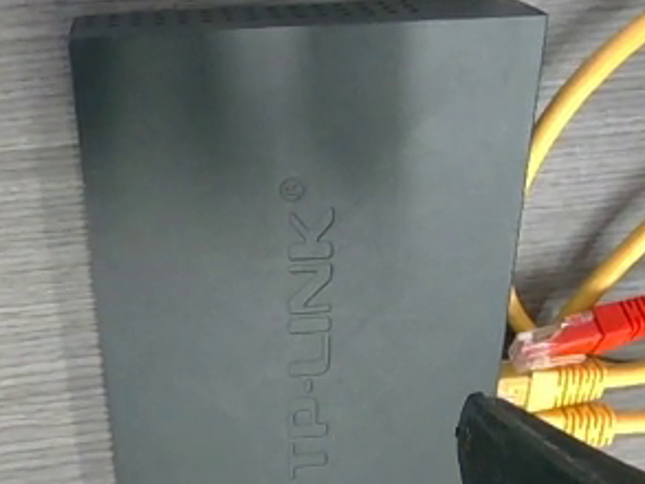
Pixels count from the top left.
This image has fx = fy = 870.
Along the camera's viewing axis, the point at [525, 278] is 24.6 cm out.
The camera is separated from the switch near [304, 353] by 21.2 cm.
Judging by eye, the point at [58, 146] is 20.3 cm from the camera.
The point at [441, 40] and the switch near [304, 353] are 7.9 cm apart.
A straight line from the point at [117, 388] to the point at [525, 278] would be 11.6 cm long.
